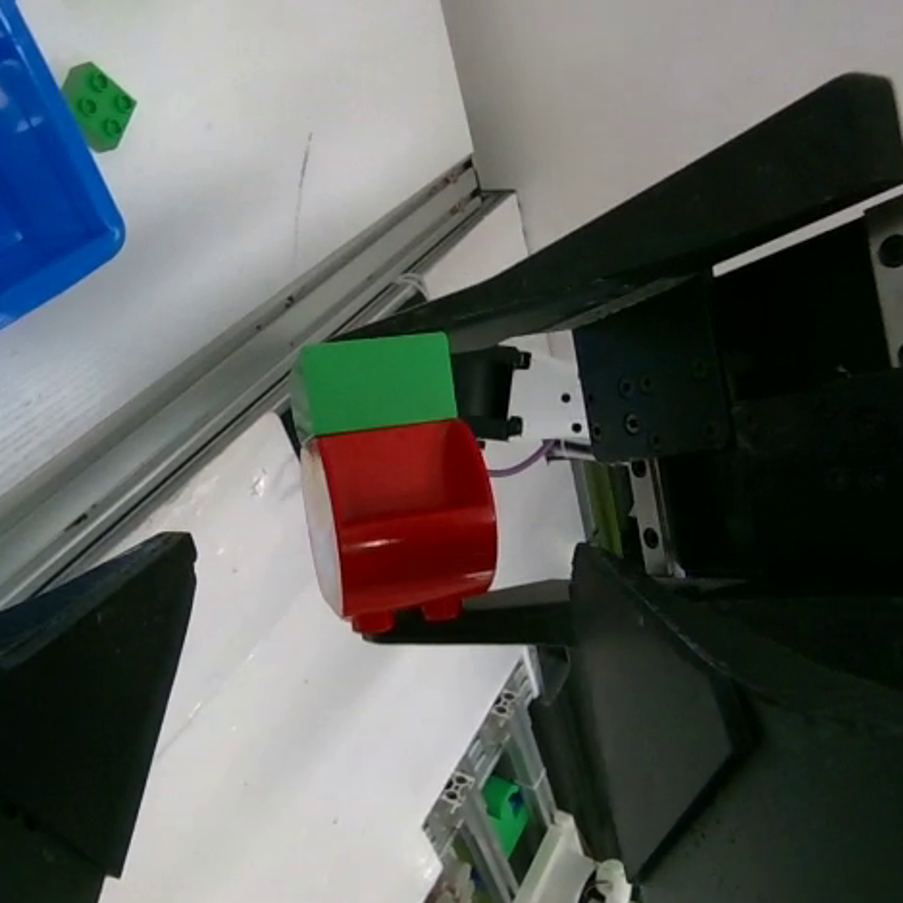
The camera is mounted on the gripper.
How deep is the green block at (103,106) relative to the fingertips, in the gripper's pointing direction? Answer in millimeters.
327 mm or so.
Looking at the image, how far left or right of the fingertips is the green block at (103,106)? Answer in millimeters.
From here, 163 mm left.
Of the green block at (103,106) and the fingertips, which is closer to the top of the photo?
The green block at (103,106) is nearer the top of the photo than the fingertips.
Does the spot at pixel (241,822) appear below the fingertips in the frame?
Yes.
